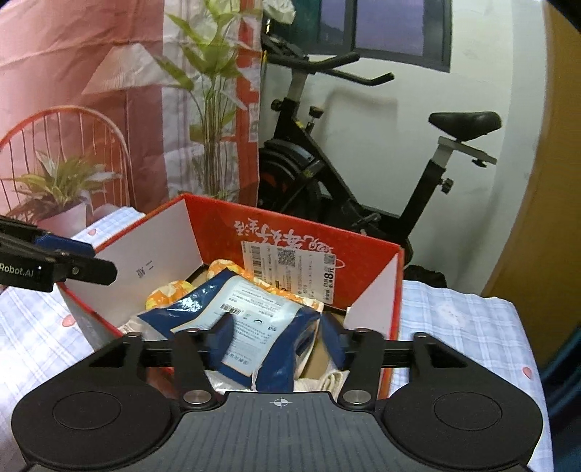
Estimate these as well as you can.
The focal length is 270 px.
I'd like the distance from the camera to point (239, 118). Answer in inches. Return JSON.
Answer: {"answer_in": 33.4}
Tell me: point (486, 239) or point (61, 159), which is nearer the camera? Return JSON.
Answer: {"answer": "point (61, 159)"}
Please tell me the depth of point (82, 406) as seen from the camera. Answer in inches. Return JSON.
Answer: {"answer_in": 1.7}
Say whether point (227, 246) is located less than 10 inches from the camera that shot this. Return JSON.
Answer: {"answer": false}
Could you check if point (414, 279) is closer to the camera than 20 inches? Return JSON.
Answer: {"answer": false}
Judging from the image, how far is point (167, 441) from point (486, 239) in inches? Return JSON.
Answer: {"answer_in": 42.7}
